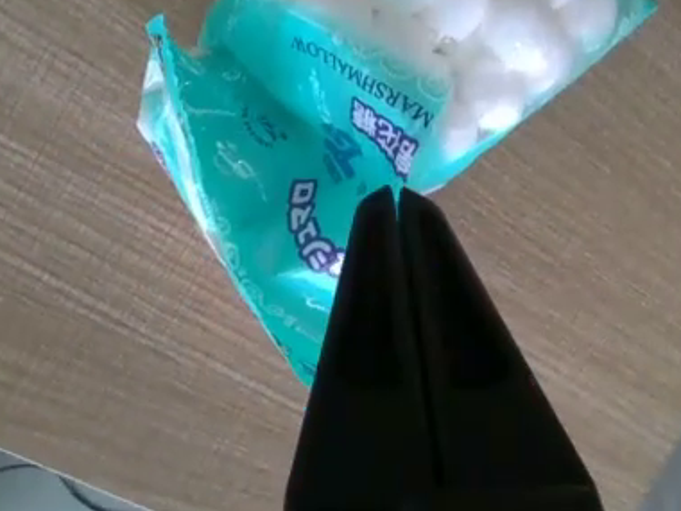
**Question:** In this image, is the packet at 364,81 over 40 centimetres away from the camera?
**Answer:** no

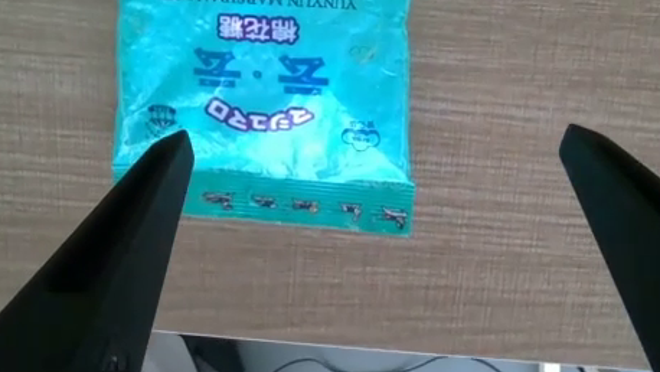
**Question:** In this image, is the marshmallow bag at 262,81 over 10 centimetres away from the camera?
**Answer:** yes

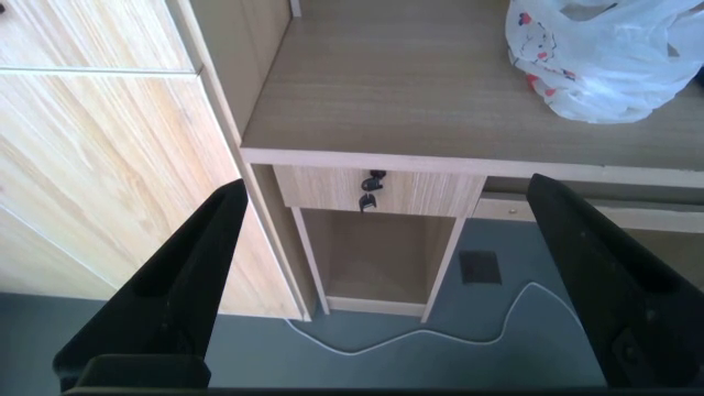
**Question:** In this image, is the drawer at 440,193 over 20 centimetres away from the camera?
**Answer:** yes

